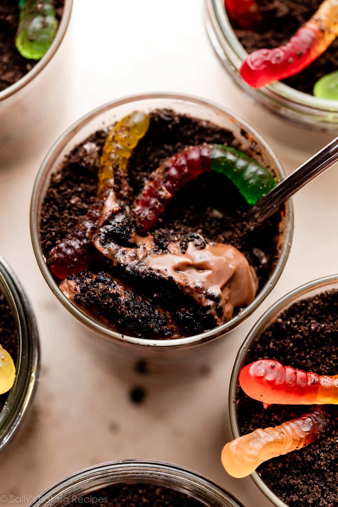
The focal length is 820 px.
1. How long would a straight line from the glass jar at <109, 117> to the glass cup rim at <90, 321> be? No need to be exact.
The estimated distance from the glass cup rim at <90, 321> to the glass jar at <109, 117> is 7 centimetres.
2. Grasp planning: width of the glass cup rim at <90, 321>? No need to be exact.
The physical width of the glass cup rim at <90, 321> comes out to 8 centimetres.
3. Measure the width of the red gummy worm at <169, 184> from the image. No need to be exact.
In reality, the red gummy worm at <169, 184> is 1 centimetre wide.
